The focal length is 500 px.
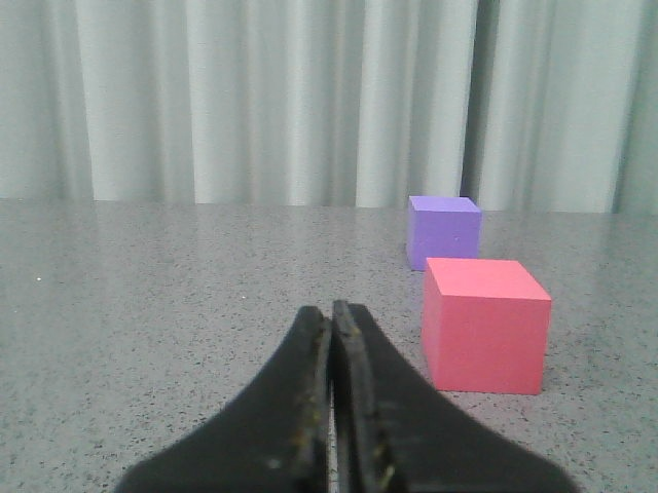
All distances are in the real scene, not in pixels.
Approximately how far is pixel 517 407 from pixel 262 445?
0.257 m

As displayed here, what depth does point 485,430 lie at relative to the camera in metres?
0.068

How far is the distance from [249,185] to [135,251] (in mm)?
254

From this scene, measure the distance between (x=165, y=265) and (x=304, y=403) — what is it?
438mm

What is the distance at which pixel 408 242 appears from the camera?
51.2cm

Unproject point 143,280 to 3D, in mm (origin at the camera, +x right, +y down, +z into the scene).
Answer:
(-165, 51, 448)

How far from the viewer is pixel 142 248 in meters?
0.534

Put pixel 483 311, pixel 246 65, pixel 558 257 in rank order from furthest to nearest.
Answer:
pixel 246 65, pixel 558 257, pixel 483 311

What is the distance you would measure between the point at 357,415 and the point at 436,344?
0.226 meters

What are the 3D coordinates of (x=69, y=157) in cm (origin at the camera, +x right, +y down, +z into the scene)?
(-38.2, -9.7, 74.4)

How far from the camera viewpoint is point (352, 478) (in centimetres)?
8.2

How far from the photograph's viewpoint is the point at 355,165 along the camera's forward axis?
732mm

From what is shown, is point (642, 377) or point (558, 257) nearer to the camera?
point (642, 377)

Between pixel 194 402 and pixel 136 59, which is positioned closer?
pixel 194 402

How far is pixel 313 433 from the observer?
0.067 metres

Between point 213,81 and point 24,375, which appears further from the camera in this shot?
point 213,81

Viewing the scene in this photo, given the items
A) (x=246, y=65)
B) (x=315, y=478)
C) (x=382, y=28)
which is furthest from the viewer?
(x=246, y=65)

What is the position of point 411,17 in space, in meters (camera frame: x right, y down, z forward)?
(0.109, -0.273, 0.674)

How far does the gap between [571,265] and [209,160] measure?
1.564 ft

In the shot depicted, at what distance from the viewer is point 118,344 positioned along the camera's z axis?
33.9 centimetres

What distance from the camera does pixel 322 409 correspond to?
0.082 meters

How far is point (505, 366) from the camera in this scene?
28.9cm

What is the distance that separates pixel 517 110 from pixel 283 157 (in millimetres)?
329
